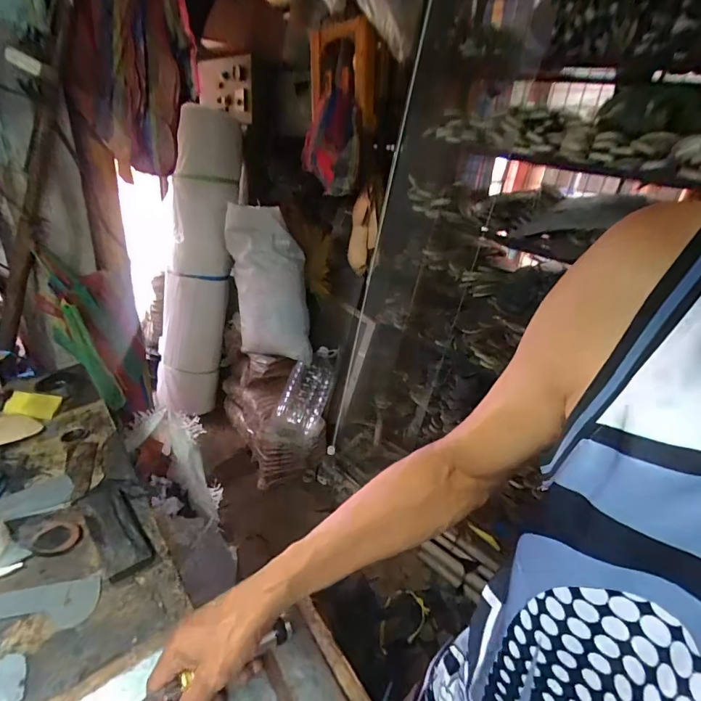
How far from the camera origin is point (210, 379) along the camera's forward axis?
2.039m

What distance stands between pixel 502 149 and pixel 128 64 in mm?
985

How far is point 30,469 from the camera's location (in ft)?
2.268

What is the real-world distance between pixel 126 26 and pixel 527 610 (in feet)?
3.407

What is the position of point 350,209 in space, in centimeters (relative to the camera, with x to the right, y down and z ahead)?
(0.2, -61.2, 176.7)

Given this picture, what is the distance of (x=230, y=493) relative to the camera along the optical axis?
1.756m

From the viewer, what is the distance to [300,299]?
2046mm

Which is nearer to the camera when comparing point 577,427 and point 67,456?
point 577,427

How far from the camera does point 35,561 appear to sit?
531 mm

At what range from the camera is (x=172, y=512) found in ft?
3.175

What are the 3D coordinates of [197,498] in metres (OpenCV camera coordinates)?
(-0.362, 0.352, 0.965)

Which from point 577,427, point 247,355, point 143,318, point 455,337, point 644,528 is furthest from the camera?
point 143,318

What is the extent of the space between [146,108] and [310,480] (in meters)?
1.441

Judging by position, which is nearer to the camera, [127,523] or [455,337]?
[127,523]

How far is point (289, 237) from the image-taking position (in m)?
1.942

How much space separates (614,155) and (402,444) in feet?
4.296

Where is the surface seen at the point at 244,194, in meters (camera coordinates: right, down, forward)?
(-0.472, -0.695, 1.808)

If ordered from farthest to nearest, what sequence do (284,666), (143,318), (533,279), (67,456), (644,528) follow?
1. (143,318)
2. (533,279)
3. (67,456)
4. (284,666)
5. (644,528)

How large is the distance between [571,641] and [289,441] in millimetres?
1531

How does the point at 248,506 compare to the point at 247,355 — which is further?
the point at 247,355

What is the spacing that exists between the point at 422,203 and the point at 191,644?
142.7cm

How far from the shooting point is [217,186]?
1735 millimetres

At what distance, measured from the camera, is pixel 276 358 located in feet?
6.392
